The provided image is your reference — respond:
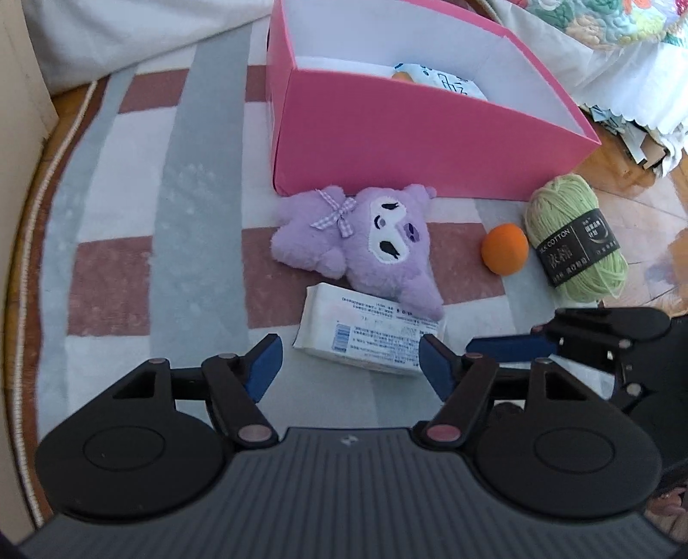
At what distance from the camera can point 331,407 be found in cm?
18.1

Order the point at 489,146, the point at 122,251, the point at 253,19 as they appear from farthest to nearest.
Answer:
1. the point at 253,19
2. the point at 489,146
3. the point at 122,251

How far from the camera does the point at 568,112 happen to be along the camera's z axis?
246mm

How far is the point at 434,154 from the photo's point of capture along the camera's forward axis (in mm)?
210

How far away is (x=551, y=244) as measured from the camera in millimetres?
247

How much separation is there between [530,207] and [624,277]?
4.60 inches

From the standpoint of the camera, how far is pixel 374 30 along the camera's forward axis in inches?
11.28

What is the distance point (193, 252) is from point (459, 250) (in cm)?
20.4

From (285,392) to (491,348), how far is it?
0.133m

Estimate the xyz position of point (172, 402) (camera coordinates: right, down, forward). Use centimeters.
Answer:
(-4.4, 3.4, 6.7)

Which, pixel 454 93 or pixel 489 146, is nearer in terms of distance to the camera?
pixel 454 93

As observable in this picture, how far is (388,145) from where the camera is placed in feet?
0.635

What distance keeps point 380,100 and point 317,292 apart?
11.5cm

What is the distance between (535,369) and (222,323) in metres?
0.168

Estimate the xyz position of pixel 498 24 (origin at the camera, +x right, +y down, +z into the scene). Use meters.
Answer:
(0.186, -0.300, 0.280)

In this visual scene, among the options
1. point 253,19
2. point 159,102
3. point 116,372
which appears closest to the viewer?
point 116,372

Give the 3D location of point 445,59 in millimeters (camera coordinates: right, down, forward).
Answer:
(124, -265, 335)

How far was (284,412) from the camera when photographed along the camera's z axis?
0.173 metres

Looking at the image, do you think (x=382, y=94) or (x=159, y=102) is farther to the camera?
(x=159, y=102)

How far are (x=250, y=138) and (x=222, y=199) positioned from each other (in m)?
0.065

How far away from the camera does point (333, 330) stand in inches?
7.03

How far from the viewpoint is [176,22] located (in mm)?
236
